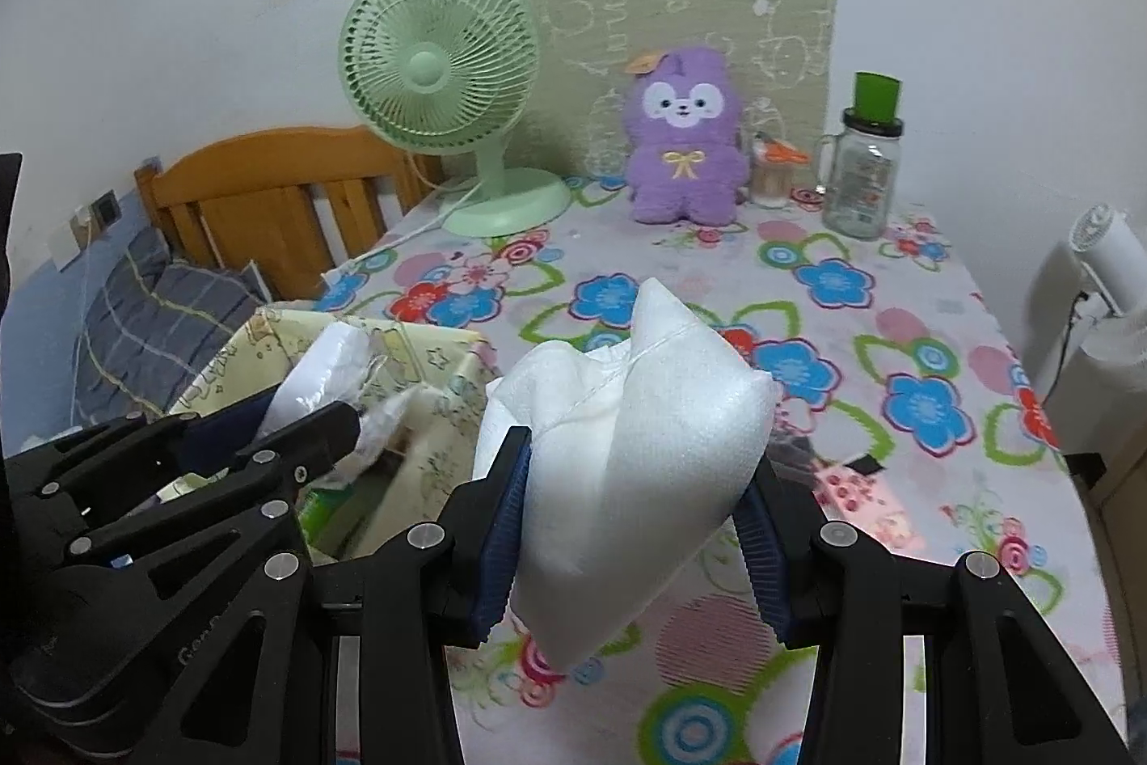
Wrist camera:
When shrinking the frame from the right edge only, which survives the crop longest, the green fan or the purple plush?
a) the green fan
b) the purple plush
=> a
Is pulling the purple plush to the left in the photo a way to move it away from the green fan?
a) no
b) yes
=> a
